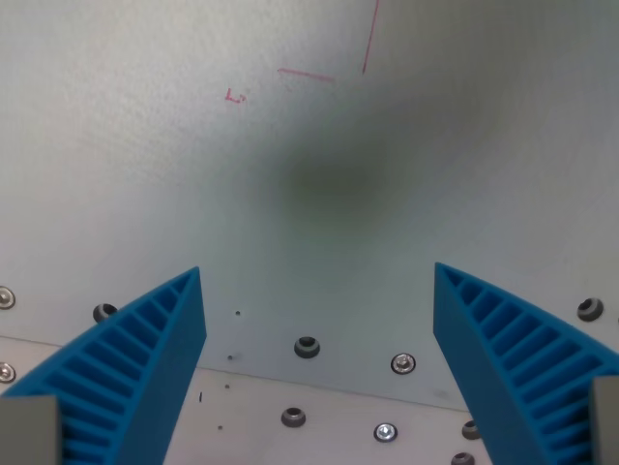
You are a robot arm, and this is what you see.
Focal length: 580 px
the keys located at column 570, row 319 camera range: No keys visible
